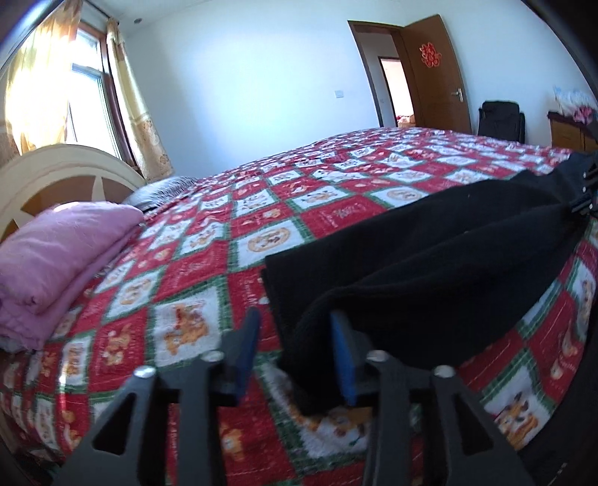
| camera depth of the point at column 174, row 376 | 6.4 cm |
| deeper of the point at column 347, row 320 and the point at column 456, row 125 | the point at column 456, row 125 |
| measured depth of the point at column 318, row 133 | 222.3 cm |
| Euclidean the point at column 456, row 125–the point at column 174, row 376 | 312.2 cm |
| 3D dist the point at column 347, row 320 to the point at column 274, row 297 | 7.0 cm |
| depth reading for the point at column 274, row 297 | 15.6 cm |
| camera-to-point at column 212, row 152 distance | 207.9 cm |
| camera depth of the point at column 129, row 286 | 26.0 cm |
